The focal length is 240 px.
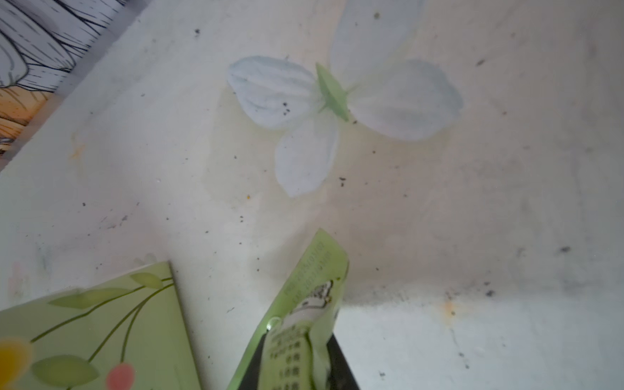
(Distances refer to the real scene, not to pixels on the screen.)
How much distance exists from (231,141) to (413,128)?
100mm

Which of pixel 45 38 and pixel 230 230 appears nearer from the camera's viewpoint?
pixel 230 230

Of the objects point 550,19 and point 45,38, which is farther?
point 45,38

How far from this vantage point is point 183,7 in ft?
0.513

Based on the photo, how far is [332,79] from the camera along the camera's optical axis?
0.119 m

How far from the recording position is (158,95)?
168mm

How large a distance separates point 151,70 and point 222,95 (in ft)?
0.235

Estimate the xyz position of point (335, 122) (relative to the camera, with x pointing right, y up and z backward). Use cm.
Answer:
(1.1, 3.2, -11.9)

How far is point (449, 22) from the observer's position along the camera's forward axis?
0.101 m

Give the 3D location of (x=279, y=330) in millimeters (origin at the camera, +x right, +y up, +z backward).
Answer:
(-11, -41, -74)

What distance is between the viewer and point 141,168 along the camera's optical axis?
0.178 meters

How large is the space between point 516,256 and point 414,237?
0.035m

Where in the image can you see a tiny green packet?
[309,296]

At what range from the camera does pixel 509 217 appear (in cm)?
9.5

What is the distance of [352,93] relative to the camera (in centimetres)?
11.6

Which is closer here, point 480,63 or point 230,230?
point 480,63

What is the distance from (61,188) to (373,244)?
31.4cm

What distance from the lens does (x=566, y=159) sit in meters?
0.089
